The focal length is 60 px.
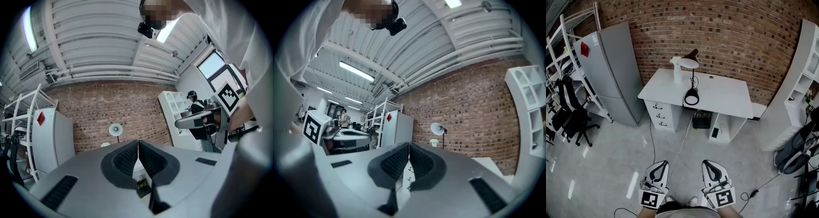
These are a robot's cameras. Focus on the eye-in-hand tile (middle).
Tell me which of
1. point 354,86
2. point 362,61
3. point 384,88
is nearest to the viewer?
point 362,61

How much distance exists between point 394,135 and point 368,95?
3371 millimetres

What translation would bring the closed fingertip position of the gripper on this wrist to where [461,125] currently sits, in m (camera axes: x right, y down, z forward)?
(0.874, 0.219, 0.789)

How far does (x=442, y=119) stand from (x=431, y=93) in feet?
2.32

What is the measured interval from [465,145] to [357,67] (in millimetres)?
3497

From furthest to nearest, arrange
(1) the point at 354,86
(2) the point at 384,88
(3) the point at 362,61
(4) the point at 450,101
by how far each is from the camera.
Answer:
(1) the point at 354,86 > (2) the point at 384,88 > (3) the point at 362,61 > (4) the point at 450,101

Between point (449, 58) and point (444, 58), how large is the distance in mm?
293

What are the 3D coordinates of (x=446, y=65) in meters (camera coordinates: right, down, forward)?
(0.796, -0.965, 1.160)

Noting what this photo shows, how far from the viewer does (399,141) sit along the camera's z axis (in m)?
1.18

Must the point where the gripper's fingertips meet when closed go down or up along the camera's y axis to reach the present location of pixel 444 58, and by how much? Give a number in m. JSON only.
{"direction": "up", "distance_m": 1.086}

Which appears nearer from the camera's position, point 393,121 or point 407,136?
point 393,121

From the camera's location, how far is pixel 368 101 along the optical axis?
416.1 cm

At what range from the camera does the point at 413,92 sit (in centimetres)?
203.0

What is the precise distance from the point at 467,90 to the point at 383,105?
2167 millimetres

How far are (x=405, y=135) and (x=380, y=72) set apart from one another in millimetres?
1906

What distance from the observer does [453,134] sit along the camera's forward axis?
945 millimetres

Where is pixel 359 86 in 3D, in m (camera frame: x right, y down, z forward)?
(-2.477, -1.139, 2.611)

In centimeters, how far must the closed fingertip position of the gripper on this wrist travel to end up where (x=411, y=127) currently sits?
142.9

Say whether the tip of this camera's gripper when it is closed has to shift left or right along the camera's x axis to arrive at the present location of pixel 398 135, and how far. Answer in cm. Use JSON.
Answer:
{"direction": "left", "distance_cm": 22.2}

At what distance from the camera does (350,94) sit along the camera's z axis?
10.624ft

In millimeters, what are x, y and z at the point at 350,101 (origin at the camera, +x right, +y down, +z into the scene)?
(-4810, -618, 4047)

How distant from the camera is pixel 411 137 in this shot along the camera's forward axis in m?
1.44

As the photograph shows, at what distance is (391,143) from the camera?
1100 millimetres

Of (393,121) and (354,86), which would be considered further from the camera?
(354,86)

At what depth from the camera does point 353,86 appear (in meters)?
2.57

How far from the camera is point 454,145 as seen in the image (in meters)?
0.87

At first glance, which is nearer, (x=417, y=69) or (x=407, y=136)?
(x=407, y=136)
